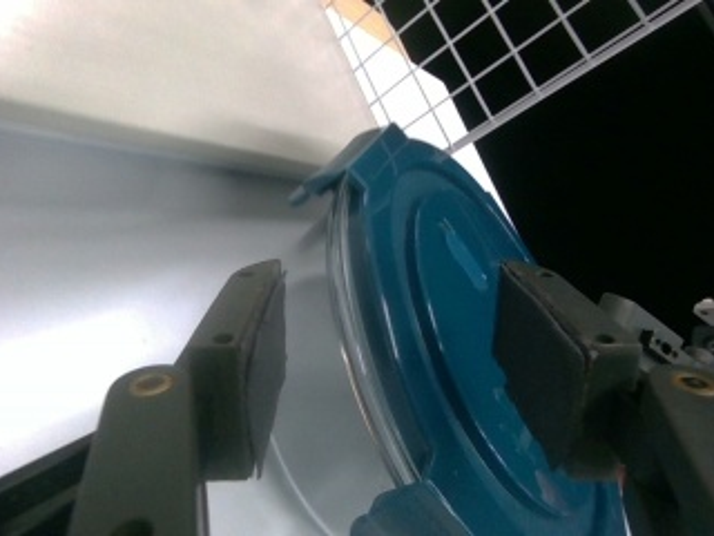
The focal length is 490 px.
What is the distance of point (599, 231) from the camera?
3.415ft

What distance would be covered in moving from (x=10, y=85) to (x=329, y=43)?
0.203 meters

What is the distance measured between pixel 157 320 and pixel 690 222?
109.3 cm

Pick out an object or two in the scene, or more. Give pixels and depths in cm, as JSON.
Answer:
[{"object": "lid", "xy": [451, 291], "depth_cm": 13.3}]

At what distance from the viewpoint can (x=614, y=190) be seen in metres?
1.019

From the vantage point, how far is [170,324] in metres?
0.139

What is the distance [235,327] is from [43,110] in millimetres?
94

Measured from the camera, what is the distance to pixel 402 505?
0.081 meters

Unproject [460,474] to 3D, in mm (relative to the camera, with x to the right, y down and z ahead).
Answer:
(22, 43, 102)

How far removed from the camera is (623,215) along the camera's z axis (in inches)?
39.96

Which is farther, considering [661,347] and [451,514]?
[661,347]

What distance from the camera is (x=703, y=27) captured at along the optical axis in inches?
36.44

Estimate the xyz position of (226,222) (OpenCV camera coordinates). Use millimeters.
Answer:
(-47, -17, 174)

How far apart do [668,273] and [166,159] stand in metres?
1.077

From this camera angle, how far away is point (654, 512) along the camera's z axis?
6.2cm

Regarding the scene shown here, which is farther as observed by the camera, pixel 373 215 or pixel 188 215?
pixel 188 215

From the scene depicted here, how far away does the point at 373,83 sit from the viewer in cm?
32.0

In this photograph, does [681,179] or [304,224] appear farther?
[681,179]
